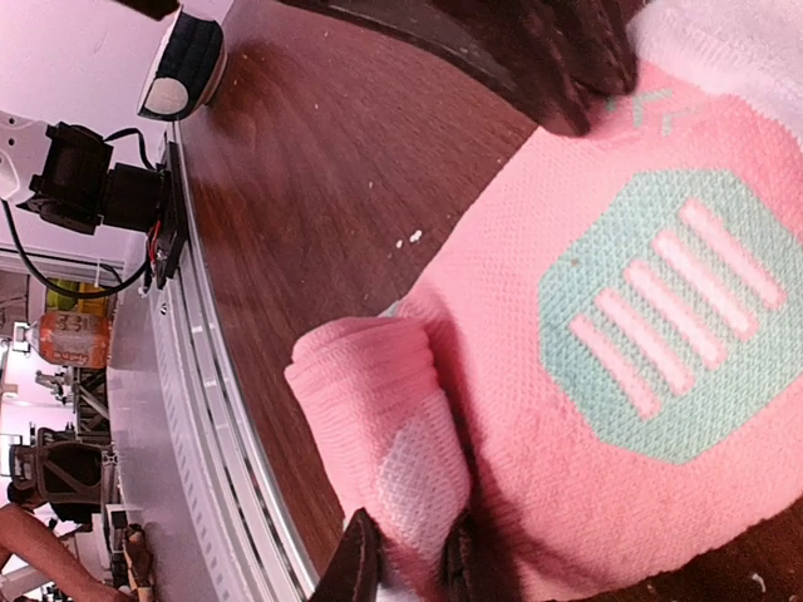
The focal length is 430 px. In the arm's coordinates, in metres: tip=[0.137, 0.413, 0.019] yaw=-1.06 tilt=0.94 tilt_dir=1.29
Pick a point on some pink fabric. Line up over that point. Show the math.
Pink fabric: pixel (592, 517)
Spot straight below the gripper: (453, 512)
Gap right in the picture ≈ 0.043 m
Gap up in the picture ≈ 0.008 m
Picture right, in the arm's axes = (cos(yaw), sin(yaw)) = (cos(-1.06), sin(-1.06)) = (0.489, -0.872)
Picture up, in the arm's axes = (-sin(yaw), cos(yaw)) = (0.872, 0.489)
Move = gap right * picture right + gap up * picture up = 0.043 * (0.489, -0.872) + 0.008 * (0.872, 0.489) = (0.028, -0.034) m
Goal = tip + move = (0.137, 0.413) + (0.028, -0.034) = (0.165, 0.379) m
Length of the move = sqrt(0.028^2 + (-0.034)^2) = 0.044 m
Already lined up (within 0.02 m)? 0.044 >= 0.02, so no
